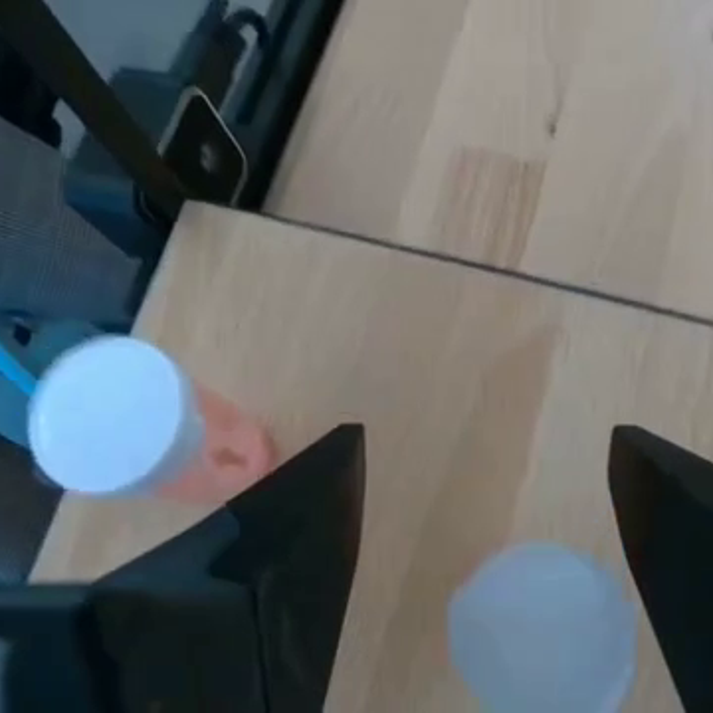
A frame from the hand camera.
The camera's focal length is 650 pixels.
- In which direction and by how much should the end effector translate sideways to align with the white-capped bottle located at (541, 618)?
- 0.005 m right
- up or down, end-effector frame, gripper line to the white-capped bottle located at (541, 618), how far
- 0.010 m down
